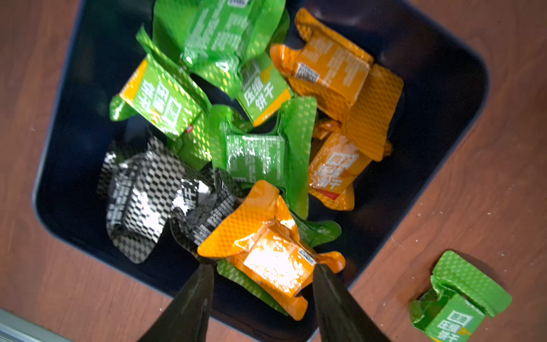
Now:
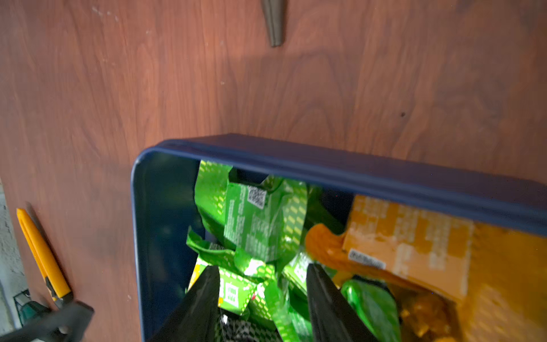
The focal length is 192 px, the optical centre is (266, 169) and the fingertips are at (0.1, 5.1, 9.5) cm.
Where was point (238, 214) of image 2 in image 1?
[211, 19]
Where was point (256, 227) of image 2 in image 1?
[232, 23]
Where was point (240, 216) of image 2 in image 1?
[213, 20]
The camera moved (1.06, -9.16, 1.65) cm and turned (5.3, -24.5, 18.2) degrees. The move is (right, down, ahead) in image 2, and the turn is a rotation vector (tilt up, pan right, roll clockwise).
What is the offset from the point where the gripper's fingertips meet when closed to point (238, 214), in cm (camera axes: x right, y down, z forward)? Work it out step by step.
In image 1: (211, 19)
Lens distortion: small
Without the rotation = (211, 19) rotated by (-5.3, 24.5, -18.2) degrees = (258, 64)
Shift in y = 64 − 214 = -150 px
Pixels from centre = 64 − 169 = -105 px
Depth = (focal length × move down − pixels from centre × move ahead) / shift = (192 × (-9.16) − (-105) × 1.65) / (-150) = (-1758.72 − (-173.25)) / (-150) = -1585.47 / (-150) = 10.6 cm
Right of the camera ≈ -1.6 cm
Down from the camera ≈ 2.3 cm
Offset = (right, down, depth) − fingertips = (-1.6, 2.3, 10.6) − (0.1, 5.1, 9.5) = (-1.7, -2.8, 1.1) cm
Is that point where the fingertips would close? no
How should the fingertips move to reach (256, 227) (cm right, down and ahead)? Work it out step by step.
In image 1: (232, 23)
Lens distortion: small
Without the rotation = (232, 23) rotated by (-5.3, 24.5, -18.2) degrees = (275, 56)
Shift in y = 56 − 227 = -171 px
Pixels from centre = 56 − 169 = -113 px
Depth = (focal length × move down − pixels from centre × move ahead) / shift = (192 × (-9.16) − (-113) × 1.65) / (-171) = (-1758.72 − (-186.45)) / (-171) = -1572.27 / (-171) = 9.2 cm
Right of the camera ≈ -0.5 cm
Down from the camera ≈ 2.6 cm
Offset = (right, down, depth) − fingertips = (-0.5, 2.6, 9.2) − (0.1, 5.1, 9.5) = (-0.6, -2.5, -0.3) cm
Is that point where the fingertips would close? no
